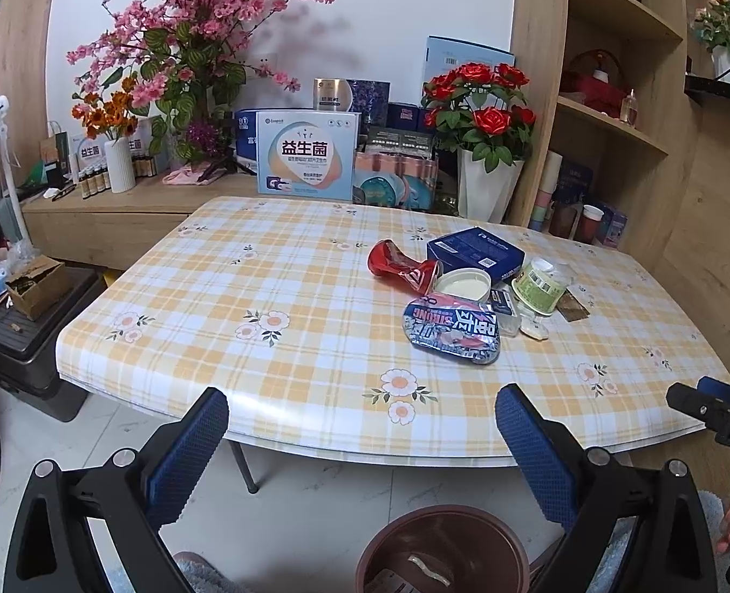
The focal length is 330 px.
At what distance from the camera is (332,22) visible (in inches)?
31.56

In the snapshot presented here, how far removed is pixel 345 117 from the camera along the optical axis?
741 millimetres

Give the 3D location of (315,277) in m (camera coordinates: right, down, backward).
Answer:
(-0.074, -0.029, -0.496)

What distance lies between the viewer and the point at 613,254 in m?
0.741

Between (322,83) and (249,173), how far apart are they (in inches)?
16.34

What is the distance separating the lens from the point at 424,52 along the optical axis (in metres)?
0.836

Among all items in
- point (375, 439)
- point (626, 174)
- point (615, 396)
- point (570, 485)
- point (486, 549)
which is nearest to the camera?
point (570, 485)

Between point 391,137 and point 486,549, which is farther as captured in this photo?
point 391,137

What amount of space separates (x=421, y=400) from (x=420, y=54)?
1024 mm

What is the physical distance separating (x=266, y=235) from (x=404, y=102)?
69.4cm

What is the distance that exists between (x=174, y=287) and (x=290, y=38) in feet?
3.065

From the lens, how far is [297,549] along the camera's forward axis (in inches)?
21.48

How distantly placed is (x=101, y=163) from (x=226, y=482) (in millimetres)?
1176

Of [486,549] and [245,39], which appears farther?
[245,39]

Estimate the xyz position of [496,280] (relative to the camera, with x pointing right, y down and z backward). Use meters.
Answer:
(0.201, -0.025, -0.482)

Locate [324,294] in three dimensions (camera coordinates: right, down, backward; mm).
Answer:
(-57, -3, -463)

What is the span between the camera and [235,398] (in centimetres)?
31.0

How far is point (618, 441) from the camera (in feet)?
0.954

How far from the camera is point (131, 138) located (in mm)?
937

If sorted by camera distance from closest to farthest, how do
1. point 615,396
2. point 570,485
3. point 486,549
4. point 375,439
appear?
point 570,485 → point 375,439 → point 615,396 → point 486,549

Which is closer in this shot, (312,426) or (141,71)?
(312,426)

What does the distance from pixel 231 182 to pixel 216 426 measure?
3.361ft

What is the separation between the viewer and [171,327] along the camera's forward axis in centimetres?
37.5
